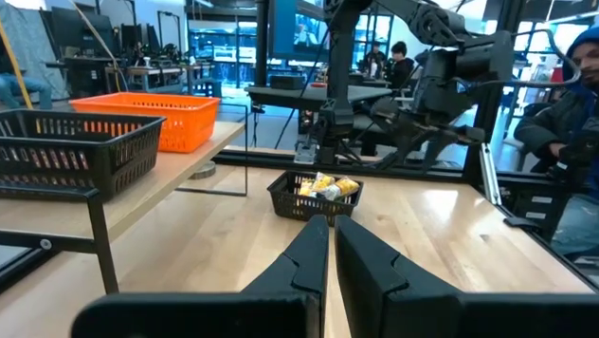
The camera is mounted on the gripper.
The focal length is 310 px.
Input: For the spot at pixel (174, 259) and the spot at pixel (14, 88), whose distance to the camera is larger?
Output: spot at pixel (14, 88)
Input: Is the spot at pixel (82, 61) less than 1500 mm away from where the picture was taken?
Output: no
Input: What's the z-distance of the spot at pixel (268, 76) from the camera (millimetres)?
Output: 1270
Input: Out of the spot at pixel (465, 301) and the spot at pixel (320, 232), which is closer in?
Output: spot at pixel (465, 301)
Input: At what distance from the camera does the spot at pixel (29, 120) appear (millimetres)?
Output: 315
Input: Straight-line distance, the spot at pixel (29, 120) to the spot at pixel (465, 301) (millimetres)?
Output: 414
